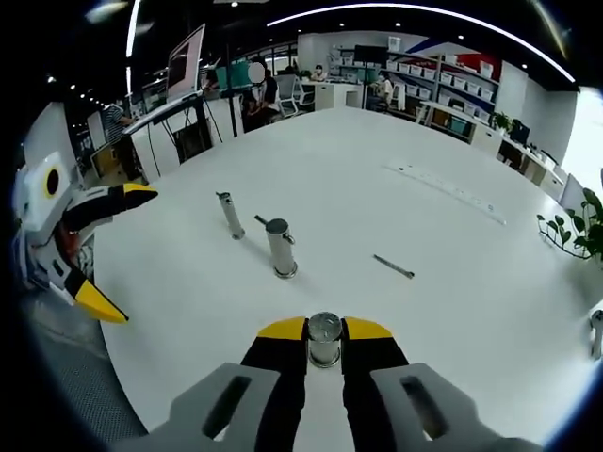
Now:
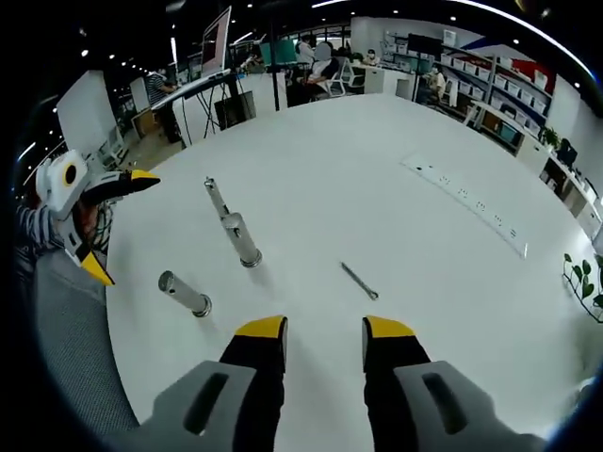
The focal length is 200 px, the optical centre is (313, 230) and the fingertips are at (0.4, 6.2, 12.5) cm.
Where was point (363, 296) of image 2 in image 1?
[401, 278]
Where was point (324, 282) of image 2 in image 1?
[364, 274]
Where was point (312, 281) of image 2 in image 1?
[353, 276]
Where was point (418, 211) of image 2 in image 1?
[414, 203]
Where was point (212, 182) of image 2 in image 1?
[228, 195]
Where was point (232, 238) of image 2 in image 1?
[263, 250]
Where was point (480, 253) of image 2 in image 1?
[472, 228]
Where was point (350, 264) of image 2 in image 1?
[381, 255]
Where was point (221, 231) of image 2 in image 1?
[238, 248]
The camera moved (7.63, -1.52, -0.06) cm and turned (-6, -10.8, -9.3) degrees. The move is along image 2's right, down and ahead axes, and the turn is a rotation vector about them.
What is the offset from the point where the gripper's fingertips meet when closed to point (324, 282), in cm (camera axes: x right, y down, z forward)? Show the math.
Match in image 1: (364, 274)
Lens distortion: small
Without the rotation = (364, 274) rotated by (6, 10.8, 9.3) degrees = (398, 266)
Disparity in x = 398 − 324 = 74 px
Pixels from centre = 398 − 313 = 85 px
Depth = (focal length × move right − pixels from centre × move ahead) ÷ disparity = (200 × 7.63 − 85 × (-0.06)) ÷ 74 = (1526 − (-5.1)) ÷ 74 = 1531.1 ÷ 74 = 20.7 cm
Right of the camera ≈ 1.2 cm
Down from the camera ≈ 5.6 cm
Offset = (right, down, depth) − fingertips = (1.2, 5.6, 20.7) − (0.4, 6.2, 12.5) = (0.8, -0.6, 8.2) cm
Between the fingers? no
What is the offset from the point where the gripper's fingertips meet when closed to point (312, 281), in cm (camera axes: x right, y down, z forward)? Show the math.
Match in image 1: (353, 276)
Lens distortion: small
Without the rotation = (353, 276) rotated by (6, 10.8, 9.3) degrees = (386, 265)
Disparity in x = 386 − 312 = 74 px
Pixels from centre = 386 − 313 = 73 px
Depth = (focal length × move right − pixels from centre × move ahead) ÷ disparity = (200 × 7.63 − 73 × (-0.06)) ÷ 74 = (1526 − (-4.38)) ÷ 74 = 1530.38 ÷ 74 = 20.7 cm
Right of the camera = (x − centre x) × depth ÷ focal length = (312 − 313) × 20.7 ÷ 200 = -0.1 cm
Down from the camera = (y − centre y) × depth ÷ focal length = (281 − 230) × 20.7 ÷ 200 = 5.3 cm
Offset = (right, down, depth) − fingertips = (-0.1, 5.3, 20.7) − (0.4, 6.2, 12.5) = (-0.5, -0.9, 8.2) cm
Between the fingers? no
